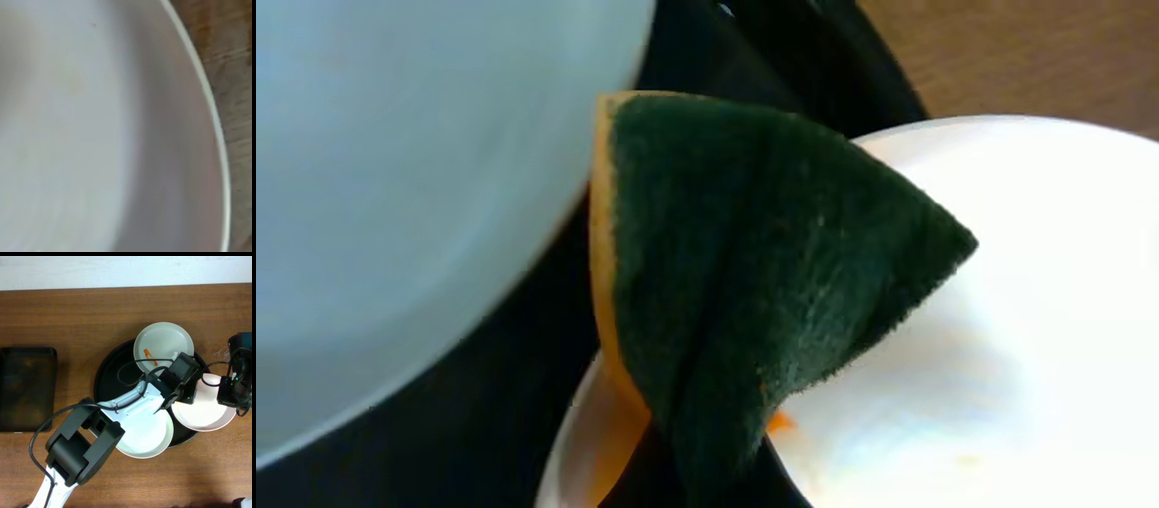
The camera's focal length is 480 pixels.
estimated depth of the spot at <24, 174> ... 17.2 cm
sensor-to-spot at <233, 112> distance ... 17.8 cm
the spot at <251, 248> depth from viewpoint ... 20.1 cm
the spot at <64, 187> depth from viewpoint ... 17.4 cm
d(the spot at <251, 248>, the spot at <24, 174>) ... 10.0 cm
